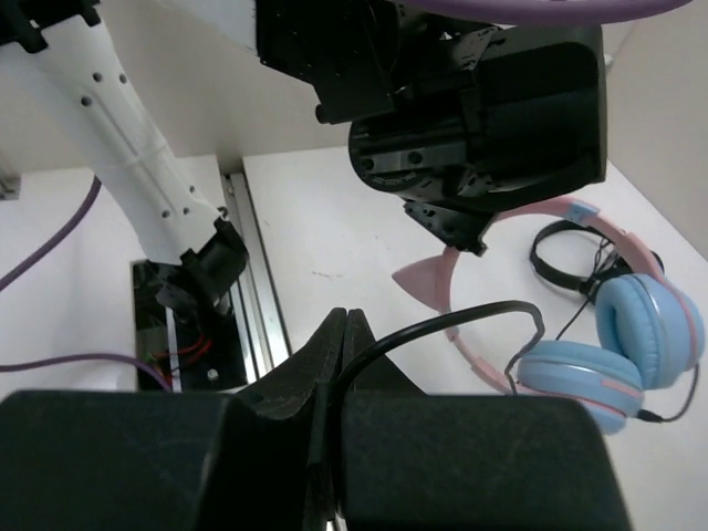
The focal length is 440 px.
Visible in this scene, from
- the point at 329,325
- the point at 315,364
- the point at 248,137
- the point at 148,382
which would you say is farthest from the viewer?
the point at 248,137

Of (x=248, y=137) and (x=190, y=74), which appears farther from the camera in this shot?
(x=248, y=137)

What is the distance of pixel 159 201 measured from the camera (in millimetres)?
359

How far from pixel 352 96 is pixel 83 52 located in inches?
8.79

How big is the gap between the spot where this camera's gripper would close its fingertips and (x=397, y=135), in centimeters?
10.0

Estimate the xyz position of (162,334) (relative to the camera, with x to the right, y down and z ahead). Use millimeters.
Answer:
(-235, 84, 503)

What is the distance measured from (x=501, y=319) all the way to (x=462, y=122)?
0.441 metres

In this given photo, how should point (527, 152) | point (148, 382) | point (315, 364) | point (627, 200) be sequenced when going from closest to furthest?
point (315, 364), point (527, 152), point (148, 382), point (627, 200)

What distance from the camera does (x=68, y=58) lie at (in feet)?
0.929

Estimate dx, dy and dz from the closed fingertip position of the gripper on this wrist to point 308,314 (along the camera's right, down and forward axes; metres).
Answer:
(-0.064, 0.047, 0.401)

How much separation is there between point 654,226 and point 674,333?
555mm

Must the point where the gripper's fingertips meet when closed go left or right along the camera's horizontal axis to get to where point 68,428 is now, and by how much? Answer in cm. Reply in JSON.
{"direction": "left", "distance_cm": 1.6}

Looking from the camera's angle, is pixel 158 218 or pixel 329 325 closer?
pixel 329 325

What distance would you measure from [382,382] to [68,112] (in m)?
0.327

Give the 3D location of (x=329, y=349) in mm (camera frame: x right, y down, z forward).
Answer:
(-8, 21, 104)

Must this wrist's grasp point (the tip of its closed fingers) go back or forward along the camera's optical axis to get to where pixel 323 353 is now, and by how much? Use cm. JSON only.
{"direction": "back", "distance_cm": 4.8}

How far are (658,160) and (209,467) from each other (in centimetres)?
92.4

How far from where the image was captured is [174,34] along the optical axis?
529 mm

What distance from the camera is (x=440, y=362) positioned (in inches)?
20.96

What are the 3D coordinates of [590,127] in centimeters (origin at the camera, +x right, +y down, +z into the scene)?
(9.0, -5.4, 17.2)

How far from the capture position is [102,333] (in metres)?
0.495

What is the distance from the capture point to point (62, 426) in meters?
0.032

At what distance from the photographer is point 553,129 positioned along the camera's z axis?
0.178 metres

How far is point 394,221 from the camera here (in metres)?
0.669

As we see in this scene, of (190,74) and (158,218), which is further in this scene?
(190,74)

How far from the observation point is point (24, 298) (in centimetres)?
50.8

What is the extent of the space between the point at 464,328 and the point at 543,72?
1.428 feet
